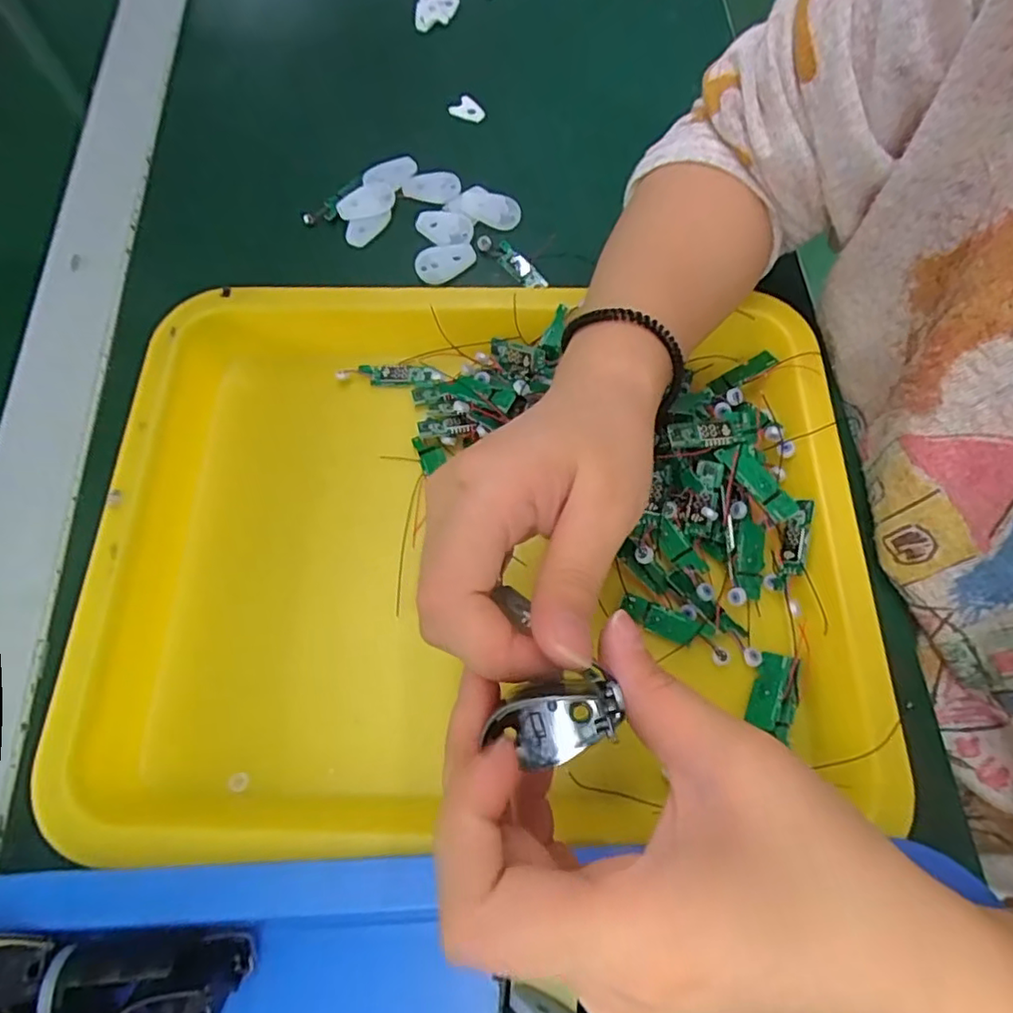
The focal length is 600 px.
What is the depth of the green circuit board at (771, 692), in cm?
25.2
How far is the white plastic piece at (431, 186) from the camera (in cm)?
36.7
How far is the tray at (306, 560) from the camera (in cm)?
27.5
